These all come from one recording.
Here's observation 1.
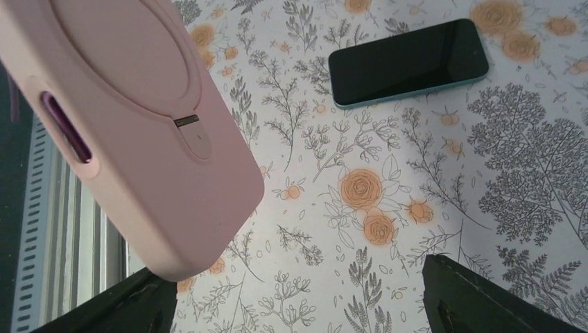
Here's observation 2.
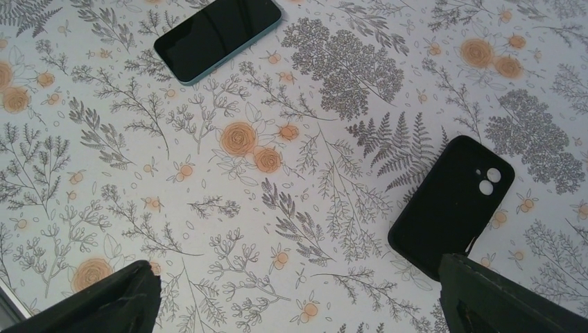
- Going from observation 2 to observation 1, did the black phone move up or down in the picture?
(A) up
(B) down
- (A)
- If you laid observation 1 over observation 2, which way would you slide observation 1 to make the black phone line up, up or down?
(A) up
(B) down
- (B)
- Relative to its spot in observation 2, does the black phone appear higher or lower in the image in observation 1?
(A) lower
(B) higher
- (B)
